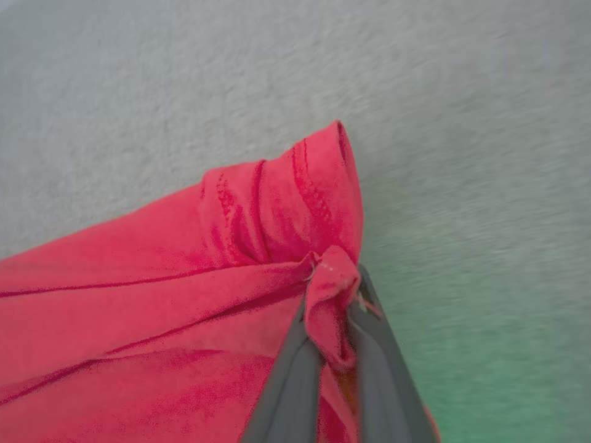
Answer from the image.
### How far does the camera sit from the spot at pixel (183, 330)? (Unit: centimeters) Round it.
12 centimeters

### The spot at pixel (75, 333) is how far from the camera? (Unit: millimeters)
135 millimeters

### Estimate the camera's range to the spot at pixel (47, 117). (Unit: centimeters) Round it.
19 centimeters

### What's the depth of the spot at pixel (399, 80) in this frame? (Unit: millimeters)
121 millimeters

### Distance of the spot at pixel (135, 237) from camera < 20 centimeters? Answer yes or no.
yes

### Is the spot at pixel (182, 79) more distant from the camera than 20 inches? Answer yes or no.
no

